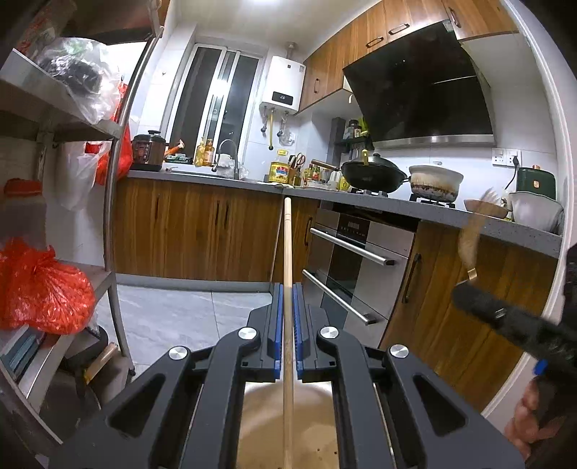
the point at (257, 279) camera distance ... 1.582 m.
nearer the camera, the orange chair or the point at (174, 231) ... No orange chair in view.
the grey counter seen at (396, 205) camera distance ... 0.601 m.
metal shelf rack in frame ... Yes.
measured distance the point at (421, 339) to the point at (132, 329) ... 1.238 m.
